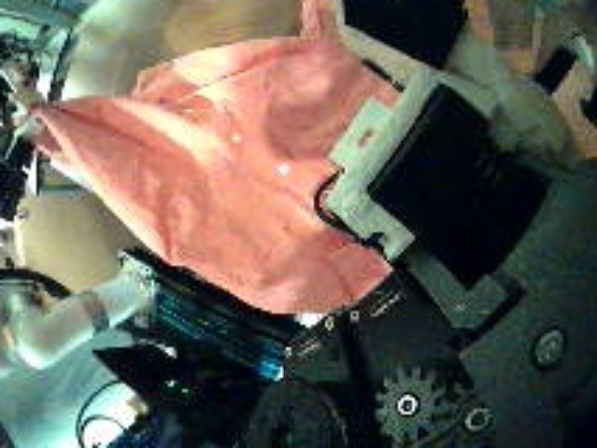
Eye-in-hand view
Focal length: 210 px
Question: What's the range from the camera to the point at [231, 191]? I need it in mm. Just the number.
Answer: 266

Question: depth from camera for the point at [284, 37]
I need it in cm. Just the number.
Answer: 20.7

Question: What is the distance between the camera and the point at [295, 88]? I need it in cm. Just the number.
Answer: 23.1

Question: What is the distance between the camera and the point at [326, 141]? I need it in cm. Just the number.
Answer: 23.8

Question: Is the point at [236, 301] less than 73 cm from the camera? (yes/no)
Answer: Yes.

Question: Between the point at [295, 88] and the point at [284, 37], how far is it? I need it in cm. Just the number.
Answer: 7.2

